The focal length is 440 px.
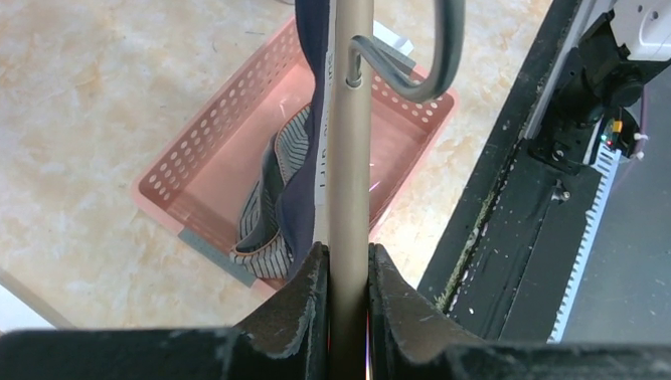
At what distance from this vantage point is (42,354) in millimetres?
33

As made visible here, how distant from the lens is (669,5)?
0.385 meters

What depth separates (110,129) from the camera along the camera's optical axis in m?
0.503

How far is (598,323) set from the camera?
483 mm

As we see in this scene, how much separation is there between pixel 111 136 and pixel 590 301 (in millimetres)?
584

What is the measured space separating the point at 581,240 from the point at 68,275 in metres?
0.575

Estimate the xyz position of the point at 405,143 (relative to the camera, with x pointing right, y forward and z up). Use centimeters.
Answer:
(8.7, 53.3, 5.7)

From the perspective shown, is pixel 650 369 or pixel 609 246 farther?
pixel 609 246

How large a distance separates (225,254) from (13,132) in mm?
306

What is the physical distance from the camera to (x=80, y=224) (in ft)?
1.518

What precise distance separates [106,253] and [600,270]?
22.02 inches

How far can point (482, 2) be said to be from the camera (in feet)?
2.094

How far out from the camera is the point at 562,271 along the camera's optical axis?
1.636 ft

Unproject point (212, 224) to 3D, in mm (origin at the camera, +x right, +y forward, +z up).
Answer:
(-133, 475, -38)

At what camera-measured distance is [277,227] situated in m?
0.391

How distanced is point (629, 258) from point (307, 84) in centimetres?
45.3

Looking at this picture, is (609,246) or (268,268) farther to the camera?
(609,246)

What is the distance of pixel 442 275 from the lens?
1.625ft

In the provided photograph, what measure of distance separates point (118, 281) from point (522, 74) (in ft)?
1.872

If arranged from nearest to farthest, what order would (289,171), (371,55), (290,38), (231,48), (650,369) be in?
(650,369), (371,55), (289,171), (290,38), (231,48)

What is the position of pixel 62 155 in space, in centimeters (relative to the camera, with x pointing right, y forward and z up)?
(-30.0, 48.6, 3.8)

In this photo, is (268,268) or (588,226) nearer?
(268,268)

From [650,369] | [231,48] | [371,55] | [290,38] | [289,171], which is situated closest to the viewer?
[650,369]
